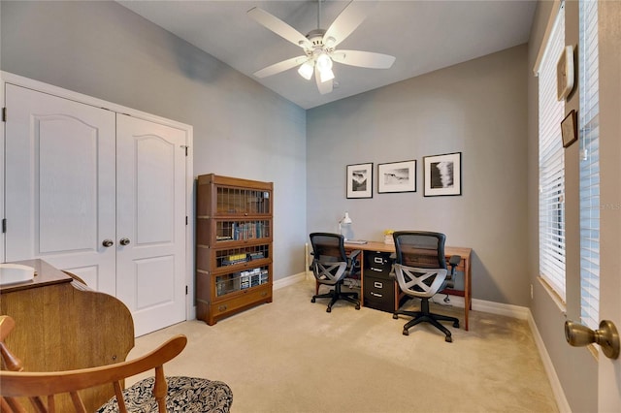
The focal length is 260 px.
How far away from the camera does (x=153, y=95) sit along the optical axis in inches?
105

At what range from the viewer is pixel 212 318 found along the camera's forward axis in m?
2.79

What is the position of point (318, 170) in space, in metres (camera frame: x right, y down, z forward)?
(0.14, -0.63, 4.54)

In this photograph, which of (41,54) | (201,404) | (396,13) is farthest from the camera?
(396,13)

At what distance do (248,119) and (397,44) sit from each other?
2.05 meters

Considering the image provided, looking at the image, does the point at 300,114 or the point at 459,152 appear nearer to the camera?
the point at 459,152

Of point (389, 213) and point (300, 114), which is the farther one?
point (300, 114)

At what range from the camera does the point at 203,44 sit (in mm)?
2953

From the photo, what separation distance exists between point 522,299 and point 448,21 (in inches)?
118

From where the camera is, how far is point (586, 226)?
1.08 meters

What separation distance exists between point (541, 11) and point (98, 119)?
379cm

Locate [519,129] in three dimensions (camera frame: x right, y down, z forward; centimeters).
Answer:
(232, -85, 291)

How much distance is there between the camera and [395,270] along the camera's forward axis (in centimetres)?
271

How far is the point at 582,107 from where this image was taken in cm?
112

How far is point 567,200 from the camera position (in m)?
1.37

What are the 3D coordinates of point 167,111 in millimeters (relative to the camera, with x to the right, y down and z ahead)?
(-1507, -996, 2771)

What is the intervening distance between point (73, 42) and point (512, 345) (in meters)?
4.50

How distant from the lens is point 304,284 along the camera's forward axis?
14.0 feet

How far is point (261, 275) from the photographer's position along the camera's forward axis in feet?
11.1

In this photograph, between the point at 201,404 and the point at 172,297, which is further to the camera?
the point at 172,297

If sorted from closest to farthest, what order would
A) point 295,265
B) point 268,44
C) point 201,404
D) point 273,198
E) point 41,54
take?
point 201,404 → point 41,54 → point 268,44 → point 273,198 → point 295,265

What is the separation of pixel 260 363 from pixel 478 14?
364 centimetres

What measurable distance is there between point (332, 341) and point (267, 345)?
23.2 inches
